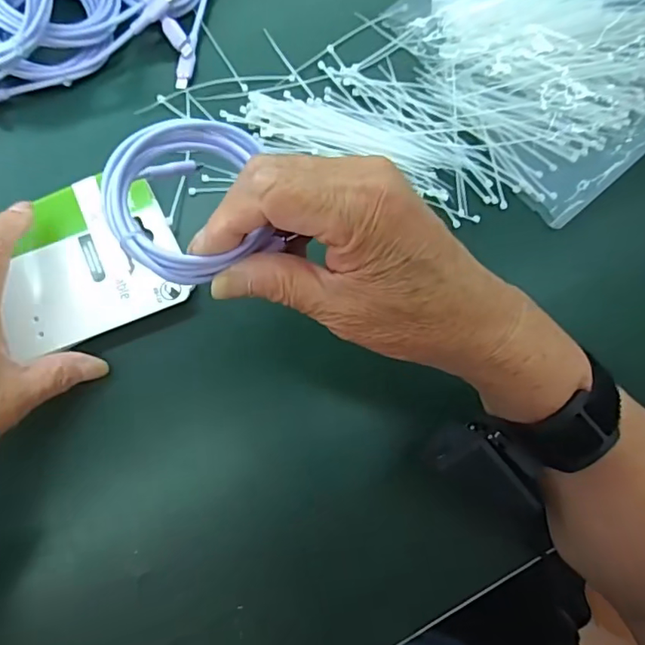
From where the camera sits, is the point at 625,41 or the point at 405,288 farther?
the point at 625,41

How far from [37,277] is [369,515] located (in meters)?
0.274

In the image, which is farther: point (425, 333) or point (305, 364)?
point (305, 364)

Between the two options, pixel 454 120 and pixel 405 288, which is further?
pixel 454 120

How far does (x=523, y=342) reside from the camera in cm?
24.0

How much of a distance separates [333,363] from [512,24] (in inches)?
10.66

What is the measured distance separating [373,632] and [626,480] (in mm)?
184

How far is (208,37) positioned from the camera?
1.340 ft

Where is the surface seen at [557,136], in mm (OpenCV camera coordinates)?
(168, -130, 396)

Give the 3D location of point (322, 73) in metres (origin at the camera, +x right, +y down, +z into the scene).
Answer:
(0.000, -0.177, 0.403)

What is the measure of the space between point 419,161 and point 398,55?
0.274ft

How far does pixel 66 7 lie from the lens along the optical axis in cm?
40.1

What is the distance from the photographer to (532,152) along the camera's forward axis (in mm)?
393

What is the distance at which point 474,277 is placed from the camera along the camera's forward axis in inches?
9.23

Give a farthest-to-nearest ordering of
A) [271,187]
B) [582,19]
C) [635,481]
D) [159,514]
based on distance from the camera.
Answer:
[582,19]
[159,514]
[635,481]
[271,187]

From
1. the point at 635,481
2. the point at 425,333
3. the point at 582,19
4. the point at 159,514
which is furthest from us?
the point at 582,19

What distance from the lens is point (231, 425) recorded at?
0.388 meters

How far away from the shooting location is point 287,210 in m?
0.208

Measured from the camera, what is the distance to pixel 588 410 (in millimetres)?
249

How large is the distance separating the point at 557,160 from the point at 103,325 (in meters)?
0.334

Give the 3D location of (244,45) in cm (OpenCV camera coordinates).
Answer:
(-5.8, -19.9, 40.9)

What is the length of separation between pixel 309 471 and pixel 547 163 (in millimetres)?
278

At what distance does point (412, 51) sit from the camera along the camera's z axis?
403 millimetres
